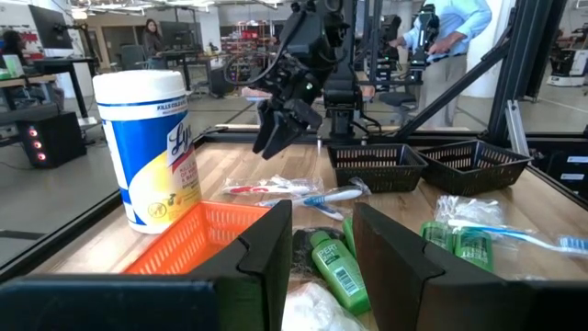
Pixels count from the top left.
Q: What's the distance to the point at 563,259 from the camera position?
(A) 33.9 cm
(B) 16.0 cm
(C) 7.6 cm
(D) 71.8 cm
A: (A) 33.9 cm
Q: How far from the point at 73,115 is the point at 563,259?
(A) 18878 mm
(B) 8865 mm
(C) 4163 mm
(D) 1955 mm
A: (C) 4163 mm
